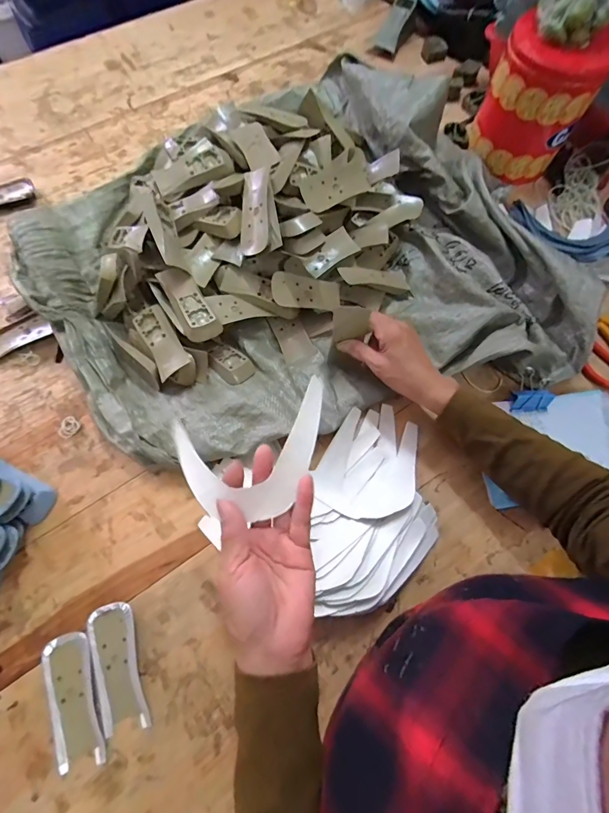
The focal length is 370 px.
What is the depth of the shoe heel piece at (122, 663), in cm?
38.6
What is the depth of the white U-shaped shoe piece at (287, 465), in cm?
31.4
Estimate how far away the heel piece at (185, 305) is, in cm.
46.4
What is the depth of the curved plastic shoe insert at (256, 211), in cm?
46.4
